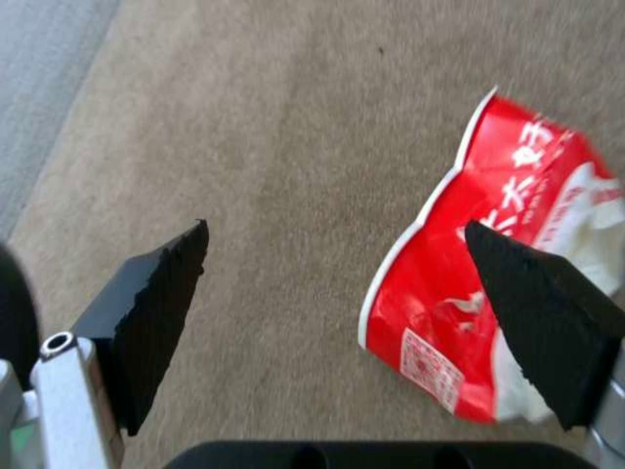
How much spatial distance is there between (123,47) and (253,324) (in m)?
0.493

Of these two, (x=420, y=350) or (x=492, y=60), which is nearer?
(x=420, y=350)

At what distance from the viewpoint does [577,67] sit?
0.213 meters

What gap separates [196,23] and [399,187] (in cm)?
38.1

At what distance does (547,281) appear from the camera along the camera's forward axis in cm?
8.1

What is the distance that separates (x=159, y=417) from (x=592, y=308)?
0.947 ft

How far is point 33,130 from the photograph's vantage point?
23.00 inches

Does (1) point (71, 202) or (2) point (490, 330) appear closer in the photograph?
(2) point (490, 330)

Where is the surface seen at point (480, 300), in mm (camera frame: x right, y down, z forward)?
(81, 24, 153)

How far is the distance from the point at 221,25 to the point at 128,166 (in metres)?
0.187

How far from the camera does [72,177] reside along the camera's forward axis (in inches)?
17.99

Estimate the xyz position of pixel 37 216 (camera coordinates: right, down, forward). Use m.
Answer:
(-0.402, -0.020, 0.457)

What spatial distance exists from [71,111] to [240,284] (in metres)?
0.478

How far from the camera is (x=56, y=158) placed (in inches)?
19.59

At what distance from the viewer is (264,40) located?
0.376m

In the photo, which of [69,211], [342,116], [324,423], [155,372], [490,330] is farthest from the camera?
[69,211]

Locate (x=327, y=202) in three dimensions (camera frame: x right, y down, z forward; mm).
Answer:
(11, -20, 263)

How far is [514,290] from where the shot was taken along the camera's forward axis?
0.308 ft

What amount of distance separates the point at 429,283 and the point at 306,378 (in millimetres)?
101

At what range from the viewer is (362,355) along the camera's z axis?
0.687 feet

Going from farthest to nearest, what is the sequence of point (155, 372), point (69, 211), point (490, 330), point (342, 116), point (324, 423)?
point (69, 211) → point (342, 116) → point (324, 423) → point (490, 330) → point (155, 372)

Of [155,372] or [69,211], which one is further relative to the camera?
[69,211]

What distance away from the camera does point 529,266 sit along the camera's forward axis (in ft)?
0.291
